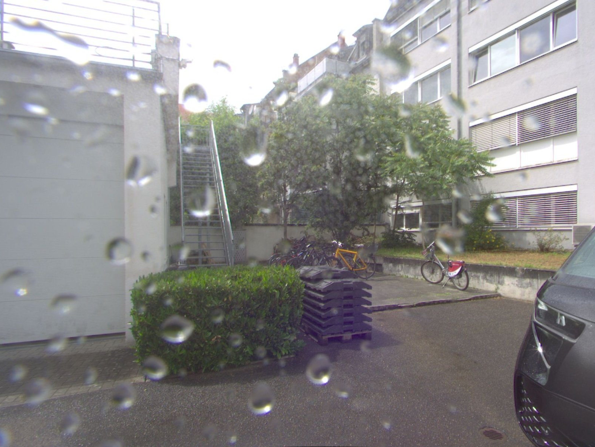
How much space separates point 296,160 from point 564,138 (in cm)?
941

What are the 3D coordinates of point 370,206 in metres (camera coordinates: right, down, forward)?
(2.79, -0.63, 13.74)

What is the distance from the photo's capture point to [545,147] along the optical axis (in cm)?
1259

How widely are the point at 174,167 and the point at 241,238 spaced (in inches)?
239

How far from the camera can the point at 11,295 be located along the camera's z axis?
19.2 feet

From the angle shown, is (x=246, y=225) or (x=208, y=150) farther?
(x=246, y=225)

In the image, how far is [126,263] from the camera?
599 centimetres

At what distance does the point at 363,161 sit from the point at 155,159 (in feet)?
30.6

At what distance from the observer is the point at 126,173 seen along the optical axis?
584 centimetres

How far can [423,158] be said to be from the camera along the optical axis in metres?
12.2

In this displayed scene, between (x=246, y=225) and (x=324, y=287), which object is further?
(x=246, y=225)

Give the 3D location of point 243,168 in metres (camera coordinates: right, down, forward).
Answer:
(-2.49, -2.47, 17.34)

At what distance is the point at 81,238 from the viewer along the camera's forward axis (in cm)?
615

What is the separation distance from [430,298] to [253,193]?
36.3 feet

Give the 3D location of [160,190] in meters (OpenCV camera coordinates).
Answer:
(-2.12, -0.49, 5.86)

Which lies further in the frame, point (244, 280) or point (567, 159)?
point (567, 159)

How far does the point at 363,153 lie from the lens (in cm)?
1351

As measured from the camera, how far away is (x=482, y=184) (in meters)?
14.7

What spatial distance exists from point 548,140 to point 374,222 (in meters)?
7.70

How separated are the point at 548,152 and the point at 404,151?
5080mm

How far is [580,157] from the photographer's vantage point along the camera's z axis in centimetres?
1138

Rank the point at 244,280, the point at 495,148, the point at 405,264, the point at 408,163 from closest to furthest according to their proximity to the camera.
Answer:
the point at 244,280
the point at 405,264
the point at 408,163
the point at 495,148

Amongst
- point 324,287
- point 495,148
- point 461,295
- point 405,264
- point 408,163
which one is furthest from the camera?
point 495,148
